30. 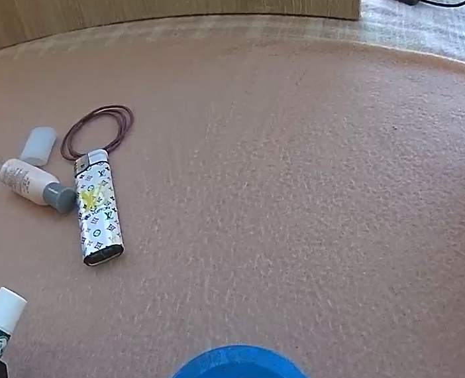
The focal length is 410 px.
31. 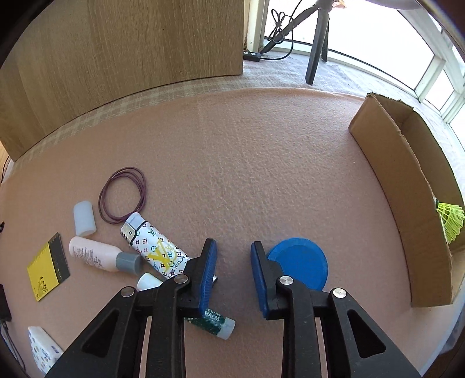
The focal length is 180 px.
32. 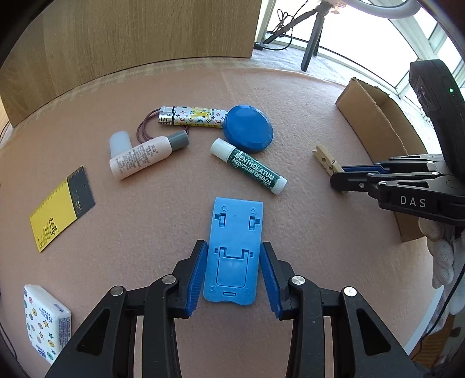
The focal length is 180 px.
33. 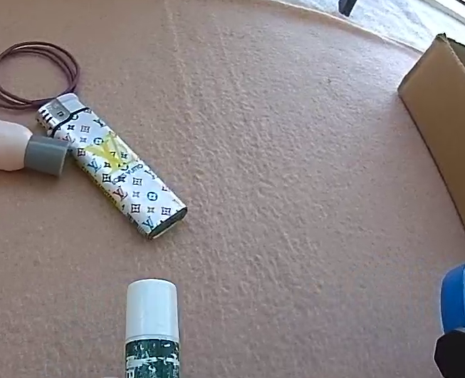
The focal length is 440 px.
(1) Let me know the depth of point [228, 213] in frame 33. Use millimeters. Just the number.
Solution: 200
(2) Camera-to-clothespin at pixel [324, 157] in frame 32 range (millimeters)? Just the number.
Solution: 167
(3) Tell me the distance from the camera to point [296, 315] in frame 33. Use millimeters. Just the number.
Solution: 183
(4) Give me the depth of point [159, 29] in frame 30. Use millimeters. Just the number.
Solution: 376
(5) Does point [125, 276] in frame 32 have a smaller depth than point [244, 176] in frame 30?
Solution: yes
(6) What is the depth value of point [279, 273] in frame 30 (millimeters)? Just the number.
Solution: 186
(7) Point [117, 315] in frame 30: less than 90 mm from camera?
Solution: no
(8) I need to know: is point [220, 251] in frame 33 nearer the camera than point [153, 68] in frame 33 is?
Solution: yes
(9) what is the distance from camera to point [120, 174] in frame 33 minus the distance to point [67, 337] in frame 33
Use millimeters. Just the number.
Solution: 37
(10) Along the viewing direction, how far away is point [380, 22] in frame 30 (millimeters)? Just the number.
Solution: 329
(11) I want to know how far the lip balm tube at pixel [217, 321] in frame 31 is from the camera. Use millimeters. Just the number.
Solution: 94
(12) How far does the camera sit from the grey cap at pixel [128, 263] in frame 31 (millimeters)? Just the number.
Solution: 103
